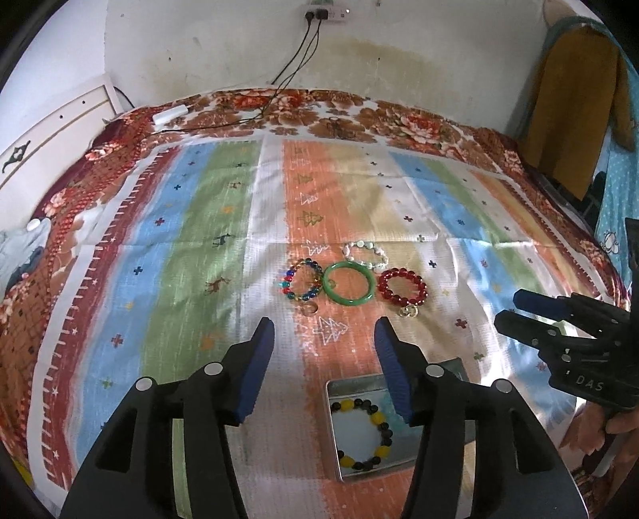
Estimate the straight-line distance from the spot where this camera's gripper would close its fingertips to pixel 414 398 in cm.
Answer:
6.9

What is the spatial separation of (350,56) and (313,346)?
3.377 feet

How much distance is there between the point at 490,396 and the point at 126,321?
35.6 cm

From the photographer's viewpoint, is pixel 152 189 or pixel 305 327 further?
pixel 152 189

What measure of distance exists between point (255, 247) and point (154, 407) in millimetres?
307

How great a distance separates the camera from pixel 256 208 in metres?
0.41

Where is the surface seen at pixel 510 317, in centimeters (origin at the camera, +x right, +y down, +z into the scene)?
(13.1, 3.8, 13.3)

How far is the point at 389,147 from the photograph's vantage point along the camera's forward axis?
2.310 feet

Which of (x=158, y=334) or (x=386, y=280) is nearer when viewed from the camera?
(x=158, y=334)

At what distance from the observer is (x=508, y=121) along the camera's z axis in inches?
35.79

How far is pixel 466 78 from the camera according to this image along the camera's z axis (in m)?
0.76

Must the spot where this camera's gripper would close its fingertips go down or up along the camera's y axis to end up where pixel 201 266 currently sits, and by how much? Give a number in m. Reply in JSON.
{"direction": "up", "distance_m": 0.030}

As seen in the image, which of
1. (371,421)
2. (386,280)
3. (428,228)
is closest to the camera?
(371,421)

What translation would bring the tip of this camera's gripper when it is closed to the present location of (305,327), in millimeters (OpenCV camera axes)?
(-21, 40, 149)

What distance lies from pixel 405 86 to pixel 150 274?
1.13 metres

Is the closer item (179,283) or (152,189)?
(179,283)

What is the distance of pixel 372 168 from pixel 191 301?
50.5 centimetres

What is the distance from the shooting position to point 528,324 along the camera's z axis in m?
0.12

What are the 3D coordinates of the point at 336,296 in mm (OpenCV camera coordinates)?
(16, 42, 312)

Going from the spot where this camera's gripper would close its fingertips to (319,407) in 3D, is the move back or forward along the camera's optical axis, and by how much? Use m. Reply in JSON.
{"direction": "forward", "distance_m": 0.088}

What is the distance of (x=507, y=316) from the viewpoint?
13.5 centimetres

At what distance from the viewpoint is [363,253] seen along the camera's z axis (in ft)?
1.23

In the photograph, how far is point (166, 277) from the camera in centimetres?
29.0

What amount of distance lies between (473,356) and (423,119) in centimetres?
95.0

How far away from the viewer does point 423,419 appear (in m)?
0.06

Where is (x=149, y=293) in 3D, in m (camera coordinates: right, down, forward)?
(-0.235, 0.040, 0.268)

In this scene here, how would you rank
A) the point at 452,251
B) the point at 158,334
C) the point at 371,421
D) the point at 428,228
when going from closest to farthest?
the point at 371,421
the point at 158,334
the point at 452,251
the point at 428,228
